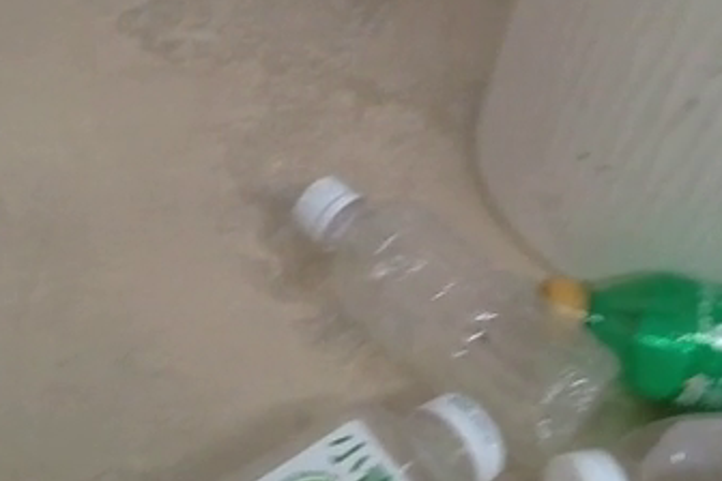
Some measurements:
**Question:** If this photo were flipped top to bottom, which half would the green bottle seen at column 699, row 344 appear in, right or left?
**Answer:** Right

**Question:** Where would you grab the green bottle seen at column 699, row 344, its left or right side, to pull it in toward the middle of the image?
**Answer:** Left

